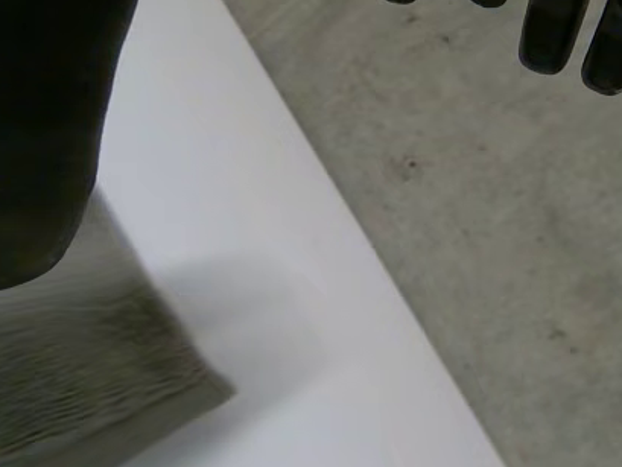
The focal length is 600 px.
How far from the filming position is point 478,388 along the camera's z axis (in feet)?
1.800

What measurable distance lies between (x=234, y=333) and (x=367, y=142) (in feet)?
0.934

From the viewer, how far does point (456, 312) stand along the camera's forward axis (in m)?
0.551

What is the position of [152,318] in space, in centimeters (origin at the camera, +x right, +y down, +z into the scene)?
(-7.9, 4.3, 31.4)

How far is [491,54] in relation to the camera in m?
0.514

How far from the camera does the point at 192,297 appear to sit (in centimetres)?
34.3

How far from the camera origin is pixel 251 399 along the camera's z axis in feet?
1.096

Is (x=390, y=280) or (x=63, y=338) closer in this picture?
(x=63, y=338)

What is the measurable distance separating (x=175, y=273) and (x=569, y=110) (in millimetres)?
351

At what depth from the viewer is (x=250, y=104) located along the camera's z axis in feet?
1.798

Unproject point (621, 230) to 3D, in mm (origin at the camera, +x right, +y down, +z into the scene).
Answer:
(260, -2, 478)

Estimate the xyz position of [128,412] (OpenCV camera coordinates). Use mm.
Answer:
(-79, 78, 272)

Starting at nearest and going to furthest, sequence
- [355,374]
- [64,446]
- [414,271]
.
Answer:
[64,446] → [355,374] → [414,271]

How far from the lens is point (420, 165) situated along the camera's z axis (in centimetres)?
55.5

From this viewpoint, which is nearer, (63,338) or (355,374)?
(63,338)

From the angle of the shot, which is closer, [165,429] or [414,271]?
[165,429]

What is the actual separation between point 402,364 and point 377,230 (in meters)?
0.142

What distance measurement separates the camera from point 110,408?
26.7 cm

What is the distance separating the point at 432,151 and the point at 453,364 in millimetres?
201

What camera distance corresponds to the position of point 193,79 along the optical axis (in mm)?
491

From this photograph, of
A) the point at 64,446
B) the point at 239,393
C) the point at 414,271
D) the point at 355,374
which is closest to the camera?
the point at 64,446

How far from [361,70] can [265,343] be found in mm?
312

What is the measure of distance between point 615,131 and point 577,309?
6.10 inches
